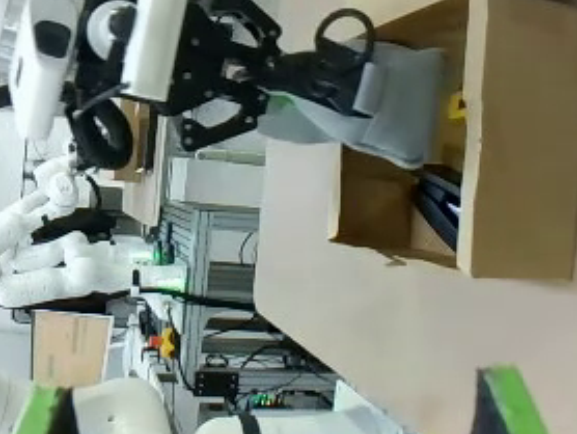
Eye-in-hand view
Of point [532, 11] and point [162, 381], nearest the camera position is point [532, 11].
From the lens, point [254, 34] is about 54 centimeters away.
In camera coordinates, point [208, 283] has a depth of 249 centimeters.
